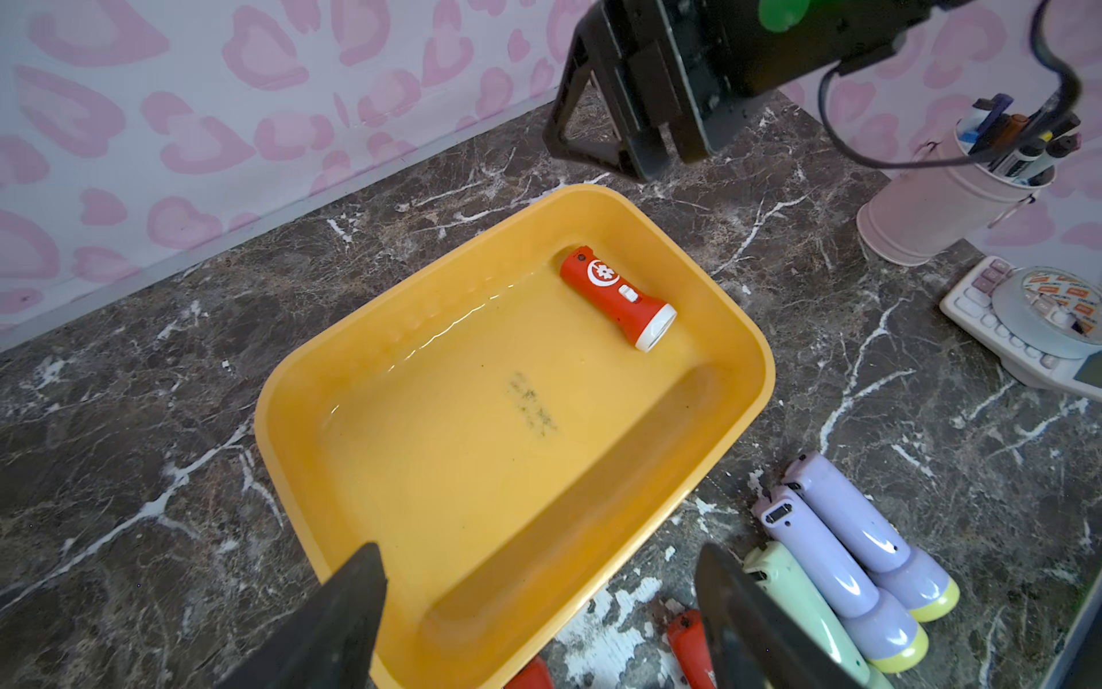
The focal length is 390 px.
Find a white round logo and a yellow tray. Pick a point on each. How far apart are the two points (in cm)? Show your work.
White round logo: at (602, 276), depth ~ 37.1 cm
Yellow tray: at (472, 432), depth ~ 33.7 cm
Gap across the image ~ 17.8 cm
Depth gap = 37.1 - 33.7 = 3.4 cm
Distance = sqrt(gap across the image**2 + depth gap**2) = sqrt(17.8**2 + 3.4**2) = 18.1 cm
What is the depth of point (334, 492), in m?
0.304
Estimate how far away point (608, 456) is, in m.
0.338
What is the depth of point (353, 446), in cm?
32.6
